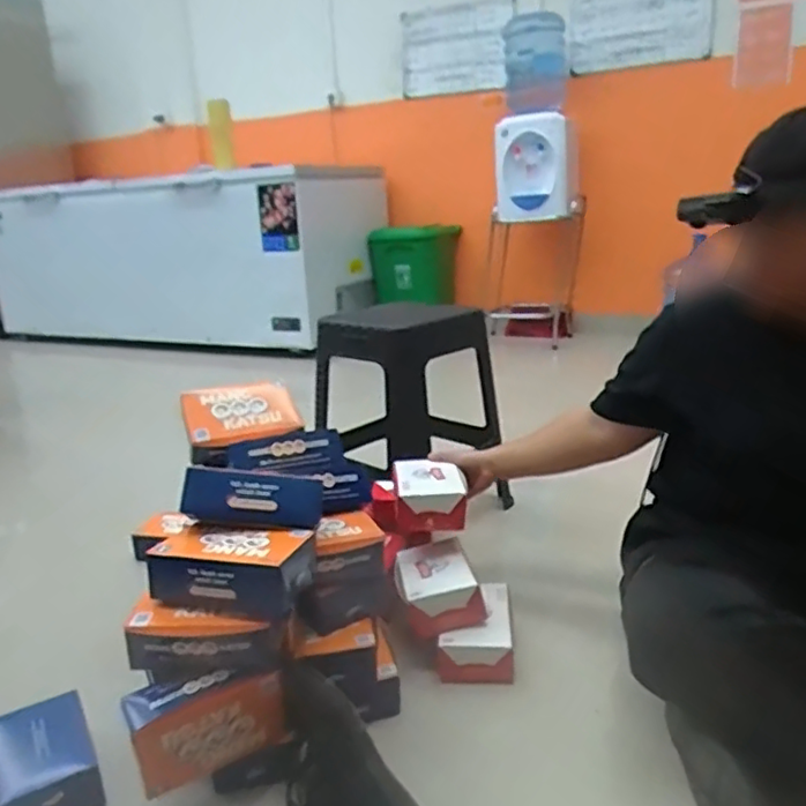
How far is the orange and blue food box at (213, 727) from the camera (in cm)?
84.1
